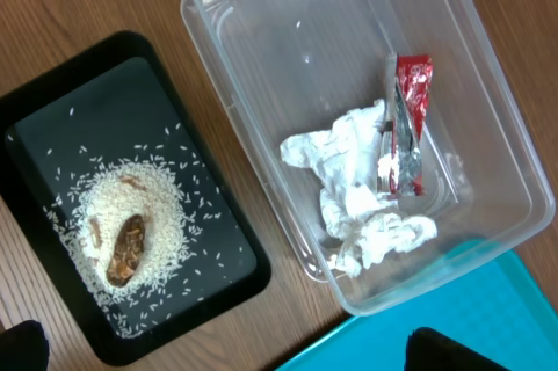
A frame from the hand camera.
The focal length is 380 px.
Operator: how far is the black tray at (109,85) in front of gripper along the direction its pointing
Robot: Roughly 31 cm
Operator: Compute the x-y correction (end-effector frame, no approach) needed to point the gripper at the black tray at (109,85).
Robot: 12 cm left, 2 cm up
